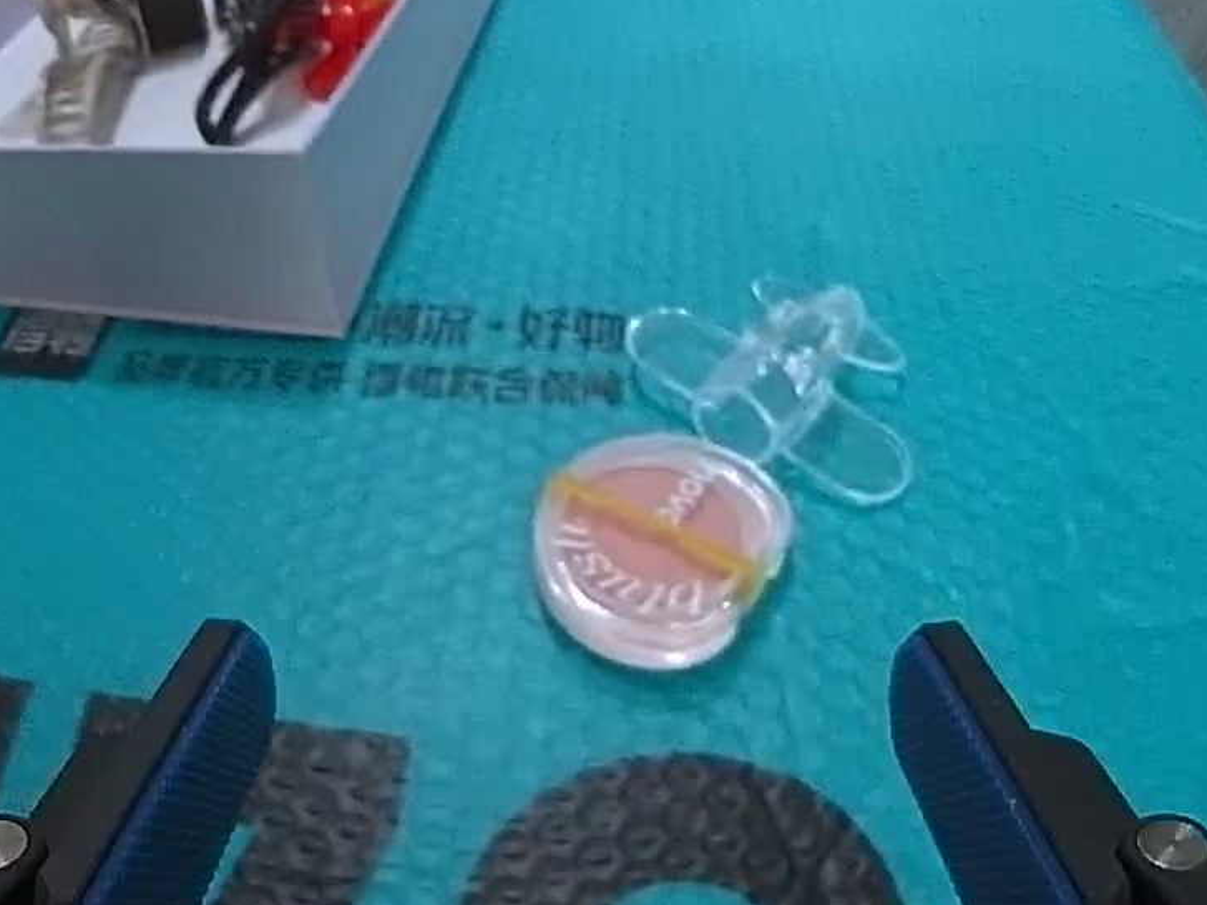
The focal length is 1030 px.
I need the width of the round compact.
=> About 0.051 m across.
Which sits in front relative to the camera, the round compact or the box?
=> That would be the round compact.
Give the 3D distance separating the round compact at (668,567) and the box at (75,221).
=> About 0.179 m, straight-line.
